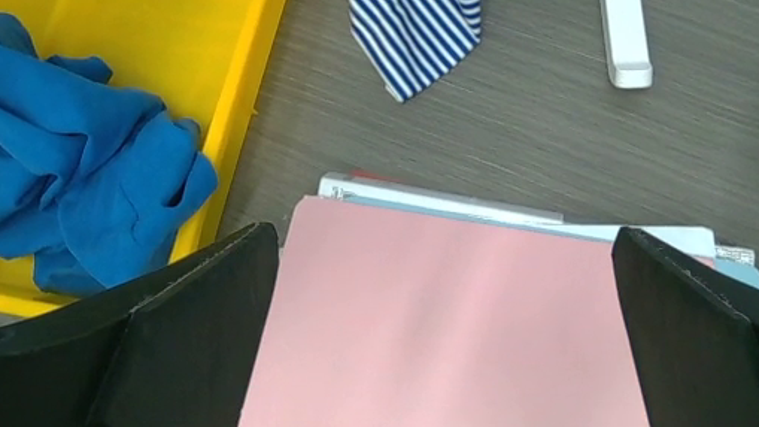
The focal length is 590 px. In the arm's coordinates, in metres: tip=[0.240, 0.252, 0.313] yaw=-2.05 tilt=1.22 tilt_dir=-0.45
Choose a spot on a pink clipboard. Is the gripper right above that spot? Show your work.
Pink clipboard: at (445, 382)
Going straight down, the gripper lands at: (483, 327)
Gap right in the picture ~ -0.027 m
Gap up in the picture ~ -0.037 m
Picture right, in the arm's axes = (cos(yaw), sin(yaw)) = (cos(-2.05), sin(-2.05)) = (-0.461, -0.887)
Picture up, in the arm's axes = (-sin(yaw), cos(yaw)) = (0.887, -0.461)
Move = gap right * picture right + gap up * picture up = -0.027 * (-0.461, -0.887) + (-0.037) * (0.887, -0.461) = (-0.020, 0.041) m
New position = tip + move = (0.240, 0.252) + (-0.020, 0.041) = (0.220, 0.293) m
Distance to move = sqrt((-0.020)**2 + 0.041**2) = 0.046 m
Lined up (within 0.02 m)? 0.046 >= 0.02, so no
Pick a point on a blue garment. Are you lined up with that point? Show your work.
Blue garment: at (90, 178)
Going straight down, the gripper lands at: (483, 327)
Gap right in the picture ~ -0.283 m
Gap up in the picture ~ 0.101 m
Picture right, in the arm's axes = (cos(yaw), sin(yaw)) = (cos(-2.05), sin(-2.05)) = (-0.461, -0.887)
Picture up, in the arm's axes = (-sin(yaw), cos(yaw)) = (0.887, -0.461)
Move = gap right * picture right + gap up * picture up = -0.283 * (-0.461, -0.887) + 0.101 * (0.887, -0.461) = (0.220, 0.204) m
New position = tip + move = (0.240, 0.252) + (0.220, 0.204) = (0.460, 0.456) m
Distance to move = sqrt(0.220**2 + 0.204**2) = 0.300 m
Lined up (within 0.02 m)? 0.300 >= 0.02, so no
